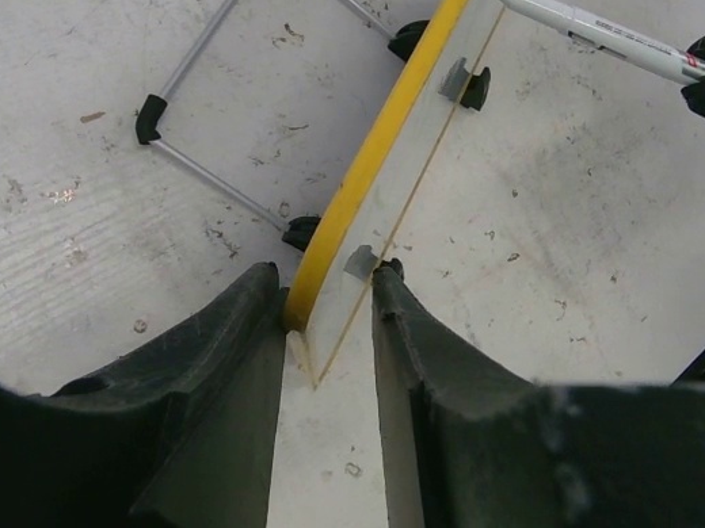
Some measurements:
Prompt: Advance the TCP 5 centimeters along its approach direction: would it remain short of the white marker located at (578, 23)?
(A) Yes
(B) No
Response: (A) Yes

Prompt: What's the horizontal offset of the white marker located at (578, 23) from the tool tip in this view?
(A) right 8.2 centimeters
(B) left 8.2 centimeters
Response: (A) right 8.2 centimeters

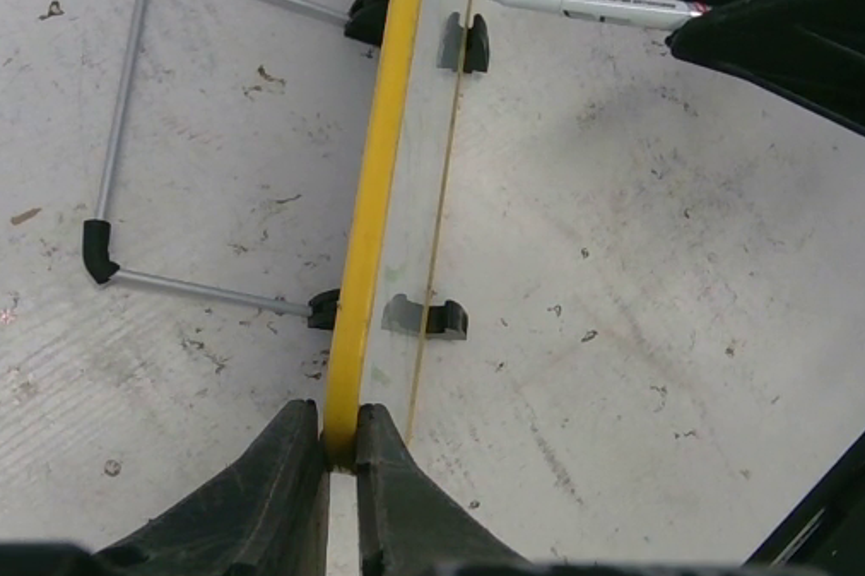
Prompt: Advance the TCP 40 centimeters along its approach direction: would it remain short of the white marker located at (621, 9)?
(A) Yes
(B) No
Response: (B) No

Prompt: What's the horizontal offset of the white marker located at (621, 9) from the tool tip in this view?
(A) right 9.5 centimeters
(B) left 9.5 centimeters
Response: (A) right 9.5 centimeters

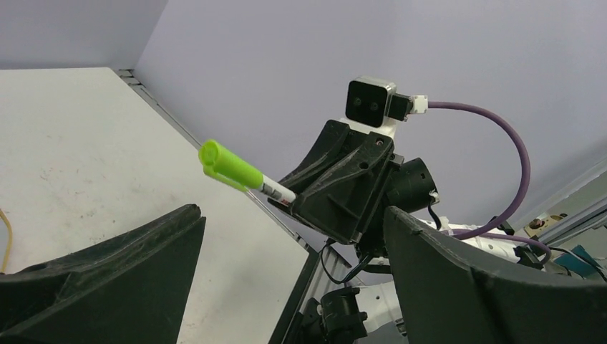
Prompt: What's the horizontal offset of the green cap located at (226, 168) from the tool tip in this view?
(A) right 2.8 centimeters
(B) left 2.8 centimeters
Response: (B) left 2.8 centimeters

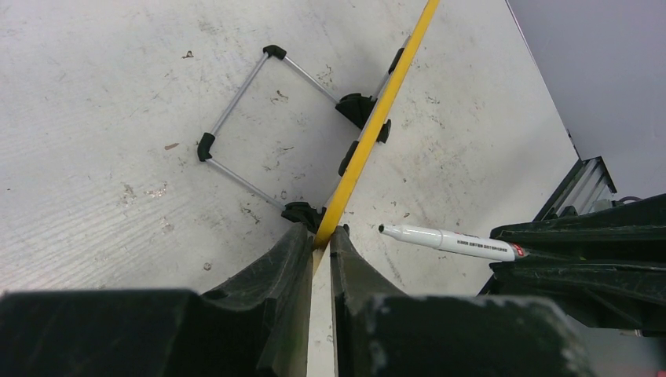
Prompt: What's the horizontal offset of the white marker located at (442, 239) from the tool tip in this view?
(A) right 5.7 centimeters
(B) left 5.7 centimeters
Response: (A) right 5.7 centimeters

